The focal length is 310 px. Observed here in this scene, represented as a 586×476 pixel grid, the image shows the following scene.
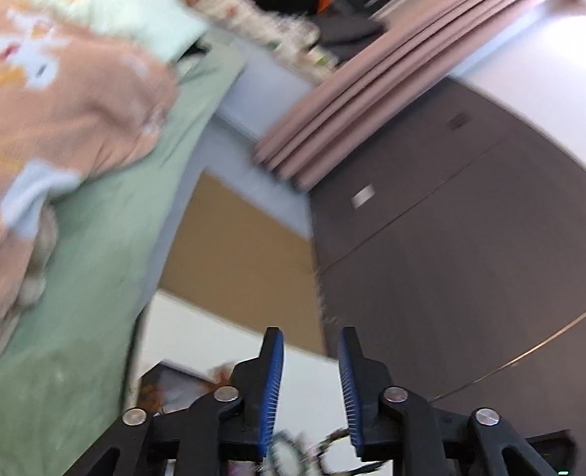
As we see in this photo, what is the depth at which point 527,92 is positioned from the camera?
955 mm

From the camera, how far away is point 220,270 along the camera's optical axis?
3.397ft

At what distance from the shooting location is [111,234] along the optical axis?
30.7 centimetres

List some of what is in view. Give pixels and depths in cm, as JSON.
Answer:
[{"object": "dark panelled wall", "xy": [479, 260], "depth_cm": 83.4}, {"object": "white table", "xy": [218, 338], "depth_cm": 33.1}, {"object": "dark-rimmed jewelry box", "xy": [163, 370], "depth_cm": 21.1}]

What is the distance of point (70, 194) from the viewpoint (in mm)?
286

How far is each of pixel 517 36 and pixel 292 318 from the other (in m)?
2.02

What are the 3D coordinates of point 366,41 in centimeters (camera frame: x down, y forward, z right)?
(-119.1, 152.1, 42.4)

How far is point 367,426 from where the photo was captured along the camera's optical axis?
0.07 meters

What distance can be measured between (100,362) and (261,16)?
64.68 inches

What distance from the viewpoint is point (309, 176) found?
5.781 feet

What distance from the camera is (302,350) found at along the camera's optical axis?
1.07 metres

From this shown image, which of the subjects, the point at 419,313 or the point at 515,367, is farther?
the point at 419,313

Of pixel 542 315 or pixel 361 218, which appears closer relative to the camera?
pixel 542 315

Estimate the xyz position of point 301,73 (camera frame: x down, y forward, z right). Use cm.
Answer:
(-88.1, 146.1, 3.6)

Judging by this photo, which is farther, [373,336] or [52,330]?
[373,336]

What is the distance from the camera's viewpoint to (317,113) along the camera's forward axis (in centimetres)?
146.1

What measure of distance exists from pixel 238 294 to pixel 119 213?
730 millimetres

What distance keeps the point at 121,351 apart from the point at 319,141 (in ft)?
4.89
